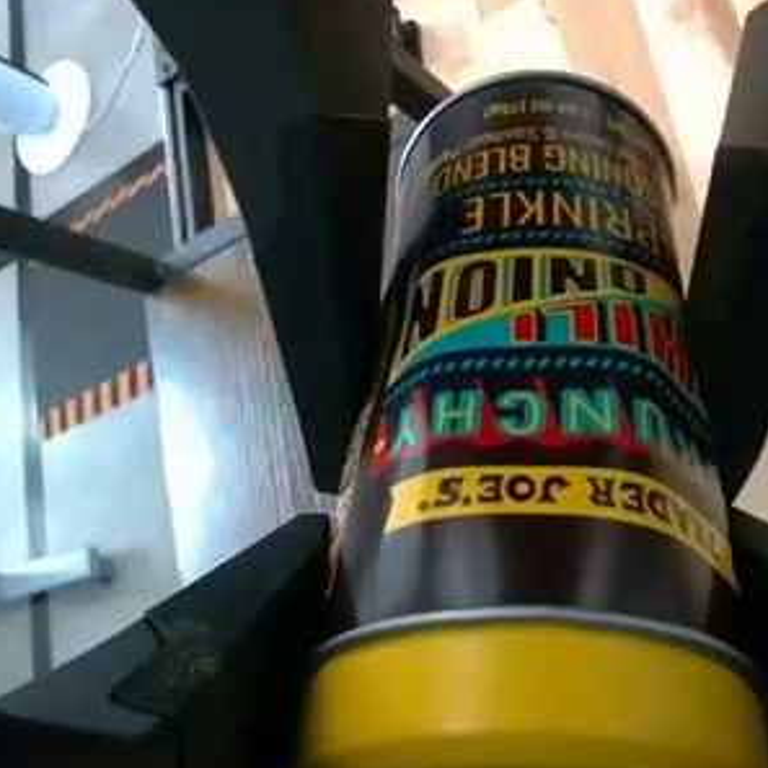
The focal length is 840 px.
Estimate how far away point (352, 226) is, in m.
0.094
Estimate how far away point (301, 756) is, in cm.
7.0
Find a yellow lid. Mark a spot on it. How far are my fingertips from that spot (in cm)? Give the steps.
Where the fingertips would meet: at (524, 546), depth ≈ 11.0 cm
Yellow lid: at (513, 740), depth ≈ 6.1 cm
Forward = object depth − fingertip depth = 6.1 − 11.0 = -4.9 cm
Right of the fingertips ≈ -0.5 cm
Down from the fingertips ≈ 0.6 cm
Straight-line distance = √(forward² + right² + down²) = √((-4.9)² + (-0.5)² + 0.6²) = 5.0 cm
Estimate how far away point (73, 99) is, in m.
2.190
